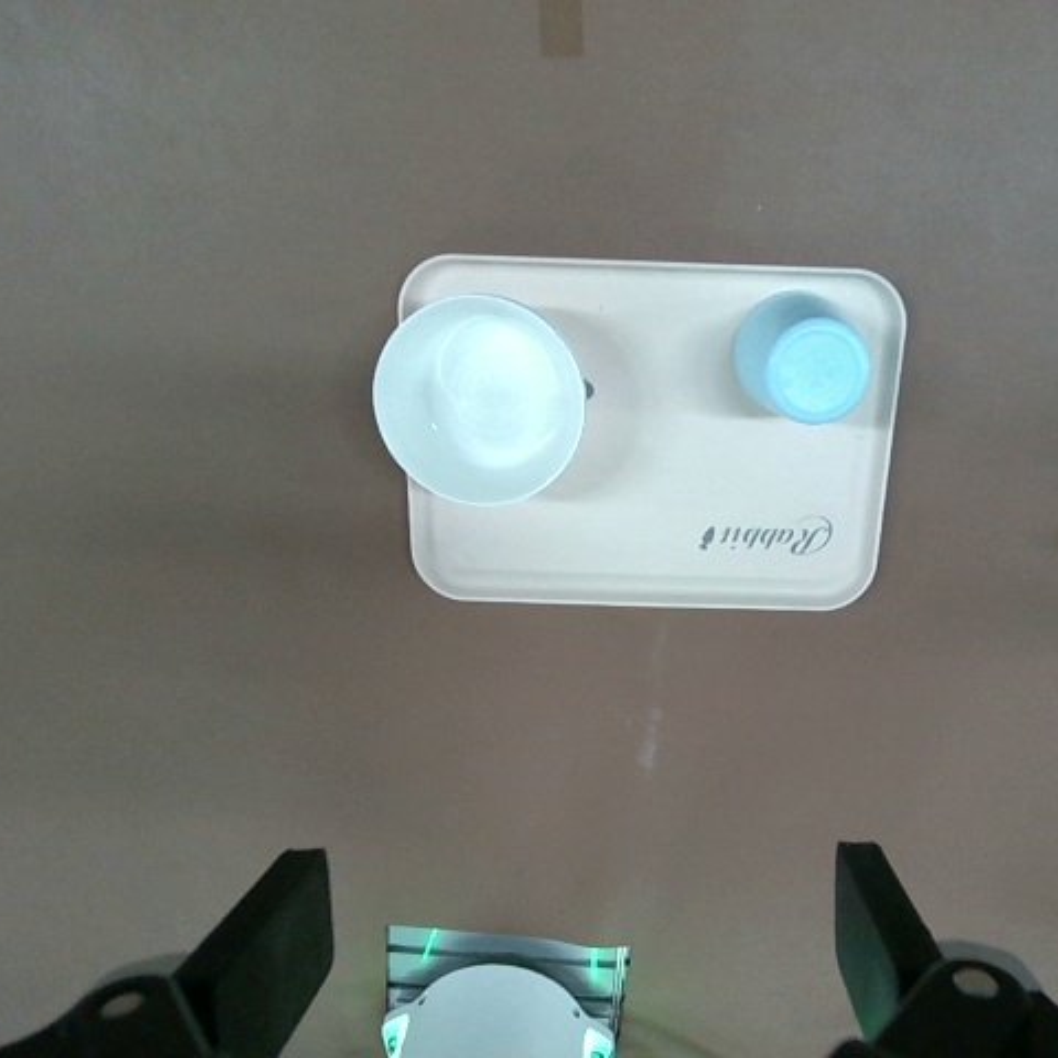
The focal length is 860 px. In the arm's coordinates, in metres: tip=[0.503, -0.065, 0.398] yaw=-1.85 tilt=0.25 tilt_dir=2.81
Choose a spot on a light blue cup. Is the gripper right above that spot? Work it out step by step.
Light blue cup: at (799, 358)
Going straight down, the gripper lands at: (632, 426)
Error right in the picture ≈ 0.089 m
Error up in the picture ≈ 0.052 m
Picture right, in the arm's axes = (cos(yaw), sin(yaw)) = (cos(-1.85), sin(-1.85)) = (-0.276, -0.961)
Picture up, in the arm's axes = (-sin(yaw), cos(yaw)) = (0.961, -0.276)
Move = error right × picture right + error up × picture up = 0.089 × (-0.276, -0.961) + 0.052 × (0.961, -0.276) = (0.025, -0.100) m
Target = tip + move = (0.503, -0.065) + (0.025, -0.100) = (0.528, -0.165) m
Length of the move = √(0.025² + (-0.100)²) = 0.103 m
Lined up (within 0.02 m)? 0.103 ≥ 0.02, so no
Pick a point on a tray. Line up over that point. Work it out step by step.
Tray: at (695, 497)
Going straight down, the gripper lands at: (632, 426)
Error right in the picture ≈ 0.040 m
Error up in the picture ≈ -0.048 m
Picture right, in the arm's axes = (cos(yaw), sin(yaw)) = (cos(-1.85), sin(-1.85)) = (-0.276, -0.961)
Picture up, in the arm's axes = (-sin(yaw), cos(yaw)) = (0.961, -0.276)
Move = error right × picture right + error up × picture up = 0.040 × (-0.276, -0.961) + (-0.048) × (0.961, -0.276) = (-0.057, -0.025) m
Target = tip + move = (0.503, -0.065) + (-0.057, -0.025) = (0.446, -0.090) m
Length of the move = √((-0.057)² + (-0.025)²) = 0.062 m
Lined up before the move (within 0.02 m)? 0.062 ≥ 0.02, so no
